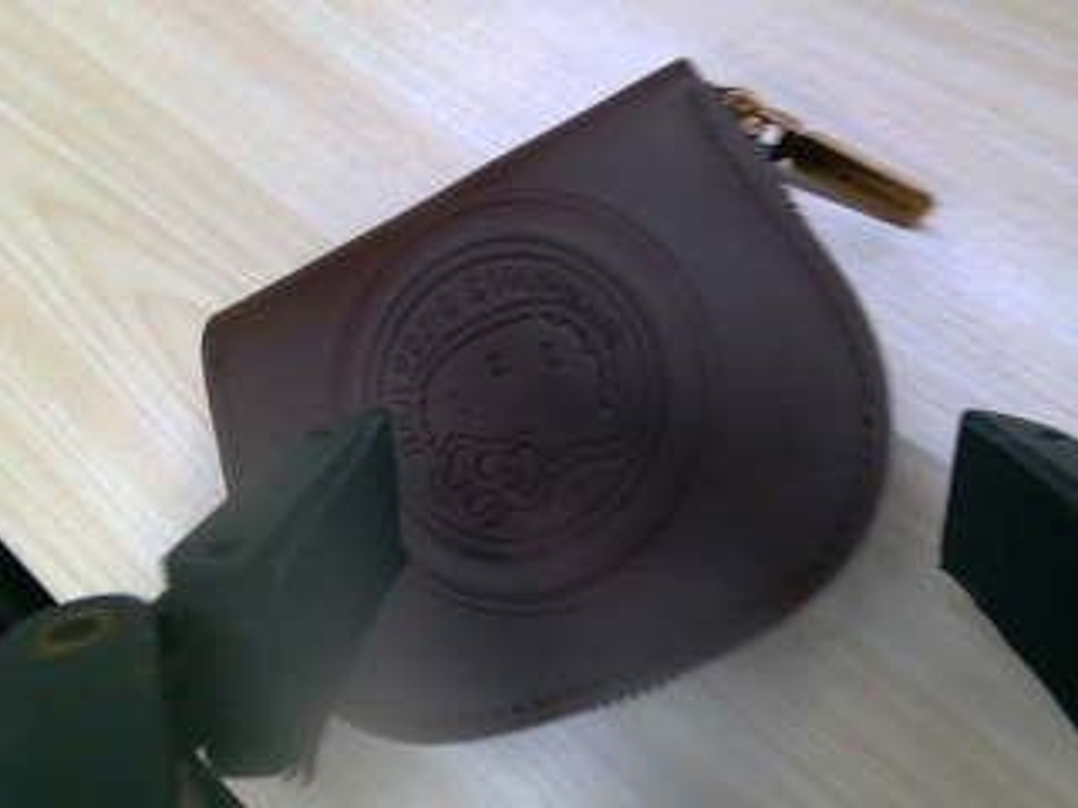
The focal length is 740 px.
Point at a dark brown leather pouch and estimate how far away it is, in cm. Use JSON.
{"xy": [567, 456], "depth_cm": 10.9}
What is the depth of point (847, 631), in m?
0.125
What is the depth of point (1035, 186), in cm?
11.9
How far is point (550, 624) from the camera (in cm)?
11.0
